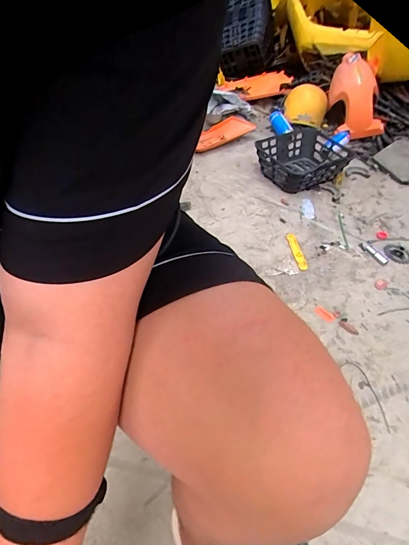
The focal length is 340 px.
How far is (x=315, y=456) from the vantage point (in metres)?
0.176

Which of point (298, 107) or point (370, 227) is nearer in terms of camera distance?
point (370, 227)

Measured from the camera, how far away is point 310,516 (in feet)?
0.615

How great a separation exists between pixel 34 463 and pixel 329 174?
1241mm

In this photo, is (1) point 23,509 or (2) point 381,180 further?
(2) point 381,180

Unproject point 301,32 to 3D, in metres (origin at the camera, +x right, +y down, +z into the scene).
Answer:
(0.444, -1.102, 1.549)

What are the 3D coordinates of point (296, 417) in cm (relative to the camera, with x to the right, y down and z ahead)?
(4.9, 7.7, 18.0)

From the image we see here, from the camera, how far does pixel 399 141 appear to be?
1283 mm

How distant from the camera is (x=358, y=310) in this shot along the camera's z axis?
35.52 inches

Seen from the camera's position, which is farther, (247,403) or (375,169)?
(375,169)

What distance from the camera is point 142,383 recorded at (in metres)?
0.227

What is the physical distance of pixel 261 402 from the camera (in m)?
0.185

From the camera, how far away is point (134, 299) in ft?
0.758

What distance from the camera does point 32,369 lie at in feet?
0.689

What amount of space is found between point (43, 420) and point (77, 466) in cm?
4.3

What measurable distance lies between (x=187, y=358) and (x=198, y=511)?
139 millimetres

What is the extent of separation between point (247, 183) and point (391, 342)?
0.706m

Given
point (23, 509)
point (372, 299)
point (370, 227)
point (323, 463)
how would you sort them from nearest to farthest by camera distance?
1. point (323, 463)
2. point (23, 509)
3. point (372, 299)
4. point (370, 227)

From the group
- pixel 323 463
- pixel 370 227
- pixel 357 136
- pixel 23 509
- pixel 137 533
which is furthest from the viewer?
pixel 357 136

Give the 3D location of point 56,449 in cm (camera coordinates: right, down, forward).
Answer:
(-9.2, 10.9, 20.9)

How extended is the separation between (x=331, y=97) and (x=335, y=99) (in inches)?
1.57

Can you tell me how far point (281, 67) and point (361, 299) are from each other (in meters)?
1.392

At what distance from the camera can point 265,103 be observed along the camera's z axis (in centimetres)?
164.8
